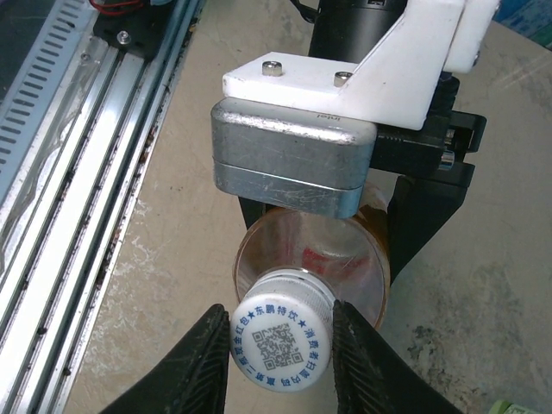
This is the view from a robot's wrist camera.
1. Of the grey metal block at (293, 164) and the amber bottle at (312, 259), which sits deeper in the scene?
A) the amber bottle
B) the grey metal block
A) the amber bottle
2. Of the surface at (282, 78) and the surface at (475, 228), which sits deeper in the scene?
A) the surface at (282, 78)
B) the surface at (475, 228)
B) the surface at (475, 228)
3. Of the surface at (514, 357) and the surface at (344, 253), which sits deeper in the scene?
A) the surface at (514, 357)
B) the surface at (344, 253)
A) the surface at (514, 357)
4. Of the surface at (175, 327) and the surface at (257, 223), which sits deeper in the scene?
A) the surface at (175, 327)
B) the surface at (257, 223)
A) the surface at (175, 327)
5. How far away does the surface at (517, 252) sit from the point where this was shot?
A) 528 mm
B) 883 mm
A) 528 mm
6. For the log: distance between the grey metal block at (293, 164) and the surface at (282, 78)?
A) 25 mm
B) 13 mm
A) 25 mm
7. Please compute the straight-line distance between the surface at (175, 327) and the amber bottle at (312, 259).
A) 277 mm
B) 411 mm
A) 277 mm
